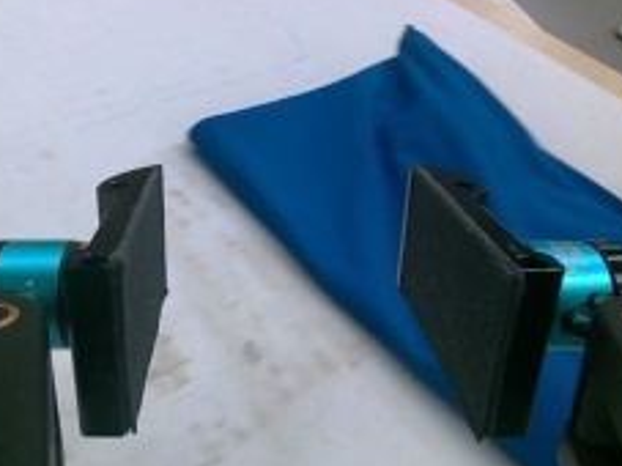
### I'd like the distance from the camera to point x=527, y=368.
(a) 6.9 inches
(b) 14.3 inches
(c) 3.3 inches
c

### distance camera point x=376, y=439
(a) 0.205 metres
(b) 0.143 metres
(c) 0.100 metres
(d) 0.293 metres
a

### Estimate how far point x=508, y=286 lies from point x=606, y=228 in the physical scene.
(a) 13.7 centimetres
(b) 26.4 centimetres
b

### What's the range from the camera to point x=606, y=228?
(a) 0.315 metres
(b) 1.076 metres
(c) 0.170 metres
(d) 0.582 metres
a

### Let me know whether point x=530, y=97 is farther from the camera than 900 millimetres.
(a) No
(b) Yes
a

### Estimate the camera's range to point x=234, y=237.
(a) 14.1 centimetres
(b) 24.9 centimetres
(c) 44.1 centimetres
b

